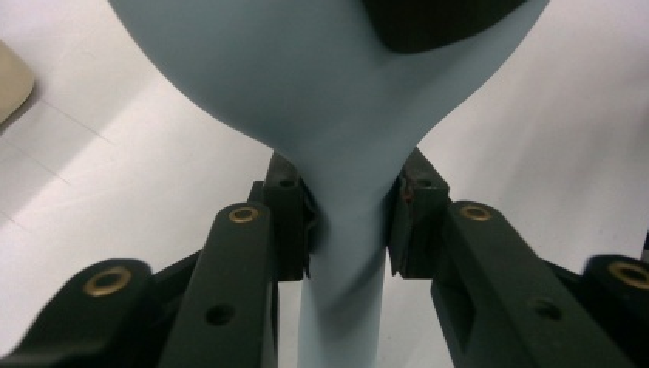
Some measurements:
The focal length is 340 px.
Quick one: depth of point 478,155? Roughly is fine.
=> Roughly 19 cm.
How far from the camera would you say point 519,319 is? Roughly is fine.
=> Roughly 5 cm.
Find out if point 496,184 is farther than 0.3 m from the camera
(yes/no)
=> No.
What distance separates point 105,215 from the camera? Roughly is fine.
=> Roughly 18 cm.
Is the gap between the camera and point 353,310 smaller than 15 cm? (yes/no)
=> Yes.
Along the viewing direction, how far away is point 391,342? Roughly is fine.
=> Roughly 15 cm.
